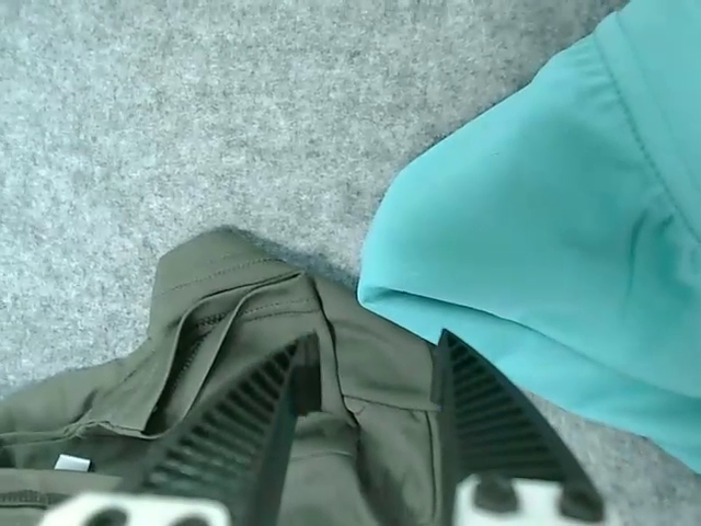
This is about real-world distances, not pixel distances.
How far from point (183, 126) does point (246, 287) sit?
0.082 m

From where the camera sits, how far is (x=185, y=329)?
21.4 centimetres

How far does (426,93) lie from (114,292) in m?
0.172

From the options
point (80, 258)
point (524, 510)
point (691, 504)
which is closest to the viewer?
point (524, 510)

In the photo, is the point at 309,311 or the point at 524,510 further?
the point at 309,311

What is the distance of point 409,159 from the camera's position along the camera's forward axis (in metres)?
0.210

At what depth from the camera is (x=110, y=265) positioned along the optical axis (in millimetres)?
240

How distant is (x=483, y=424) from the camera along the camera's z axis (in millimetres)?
95

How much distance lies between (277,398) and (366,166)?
131 mm

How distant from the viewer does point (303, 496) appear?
21.6cm

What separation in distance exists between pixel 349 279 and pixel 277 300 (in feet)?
0.108

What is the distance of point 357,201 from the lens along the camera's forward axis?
0.215 m

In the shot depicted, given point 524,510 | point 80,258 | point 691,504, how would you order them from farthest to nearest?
point 80,258 → point 691,504 → point 524,510

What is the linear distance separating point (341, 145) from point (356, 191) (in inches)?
0.83

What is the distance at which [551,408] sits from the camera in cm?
20.8

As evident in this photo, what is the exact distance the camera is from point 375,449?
21.3 cm

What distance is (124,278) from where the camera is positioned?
0.239 metres

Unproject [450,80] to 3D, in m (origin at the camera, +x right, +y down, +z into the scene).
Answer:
(0.042, -0.076, 0.204)

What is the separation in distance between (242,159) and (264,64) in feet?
0.139

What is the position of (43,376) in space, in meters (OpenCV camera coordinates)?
(-0.154, 0.057, 0.251)

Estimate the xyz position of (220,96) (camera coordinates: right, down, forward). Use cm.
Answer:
(-5.7, -7.5, 22.3)

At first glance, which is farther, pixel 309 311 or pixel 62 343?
pixel 62 343

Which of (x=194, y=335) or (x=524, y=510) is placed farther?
(x=194, y=335)
